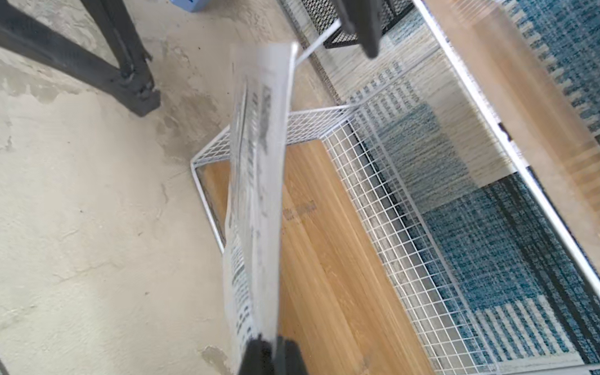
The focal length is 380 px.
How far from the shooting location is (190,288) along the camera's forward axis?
0.315m

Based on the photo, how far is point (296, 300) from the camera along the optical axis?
371 mm

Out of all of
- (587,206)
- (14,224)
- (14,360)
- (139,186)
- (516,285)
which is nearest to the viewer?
(587,206)

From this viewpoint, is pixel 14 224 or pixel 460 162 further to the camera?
pixel 460 162

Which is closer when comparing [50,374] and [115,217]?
[50,374]

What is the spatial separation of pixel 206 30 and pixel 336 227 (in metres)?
0.272

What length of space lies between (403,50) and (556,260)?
1.031 ft

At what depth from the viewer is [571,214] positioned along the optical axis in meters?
0.184

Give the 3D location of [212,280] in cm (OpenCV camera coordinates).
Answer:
(-7.7, 7.3, 33.2)

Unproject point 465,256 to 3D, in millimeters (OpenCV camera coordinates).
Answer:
(230, 87, 566)

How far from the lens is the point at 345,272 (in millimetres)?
432

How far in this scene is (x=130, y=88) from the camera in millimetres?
144

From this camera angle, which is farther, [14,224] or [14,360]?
[14,224]

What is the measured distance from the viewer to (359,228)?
18.82 inches

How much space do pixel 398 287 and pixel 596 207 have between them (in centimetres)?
30.3

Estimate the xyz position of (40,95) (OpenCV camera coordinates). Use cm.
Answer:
(-20.9, -6.9, 28.5)

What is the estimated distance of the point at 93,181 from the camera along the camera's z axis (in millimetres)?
290

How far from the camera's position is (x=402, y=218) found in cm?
58.8

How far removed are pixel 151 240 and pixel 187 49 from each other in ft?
0.701

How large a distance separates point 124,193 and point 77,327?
3.85 inches

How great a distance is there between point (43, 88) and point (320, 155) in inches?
12.09

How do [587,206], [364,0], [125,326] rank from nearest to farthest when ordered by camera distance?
1. [364,0]
2. [587,206]
3. [125,326]

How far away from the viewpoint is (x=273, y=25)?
1.825 ft
